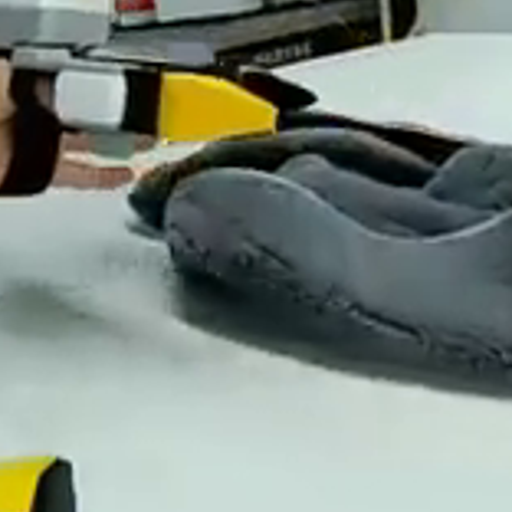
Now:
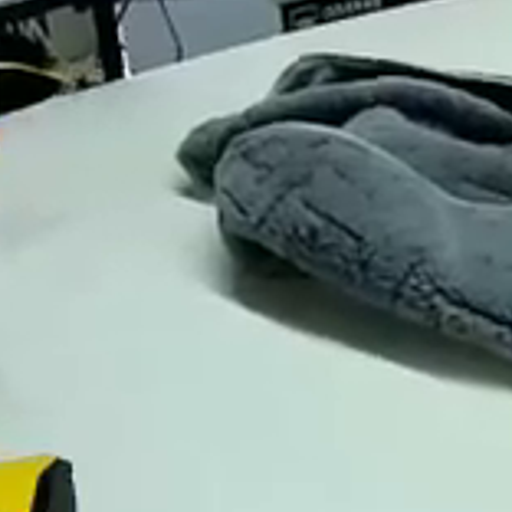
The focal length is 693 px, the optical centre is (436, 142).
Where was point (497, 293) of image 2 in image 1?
[404, 309]
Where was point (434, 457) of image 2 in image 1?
[354, 440]
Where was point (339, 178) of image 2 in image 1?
[272, 217]
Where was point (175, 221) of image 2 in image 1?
[129, 254]
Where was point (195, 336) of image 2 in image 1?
[151, 351]
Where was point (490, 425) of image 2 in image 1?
[400, 414]
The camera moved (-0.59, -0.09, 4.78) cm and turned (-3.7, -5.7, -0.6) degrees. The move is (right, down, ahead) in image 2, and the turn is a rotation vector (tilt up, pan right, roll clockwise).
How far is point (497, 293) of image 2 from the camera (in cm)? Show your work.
Match in image 1: (404, 309)
Lens distortion: small
Corrected for the turn = (404, 309) rotated by (3.7, 5.7, 0.6) degrees = (471, 262)
Shift in y = 262 - 293 = -31 px
Pixels from centre = 262 - 142 = 120 px
Depth = (focal length × move down - pixels from centre × move ahead) / shift = (693 × (-0.09) - 120 × 4.78) / (-31) = (-62.37 - 573.6) / (-31) = -635.97 / (-31) = 20.5 cm
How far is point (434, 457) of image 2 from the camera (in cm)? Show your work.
Match in image 1: (354, 440)
Lens distortion: too large to triangulate
Depth by eye ≈ 17.7 cm
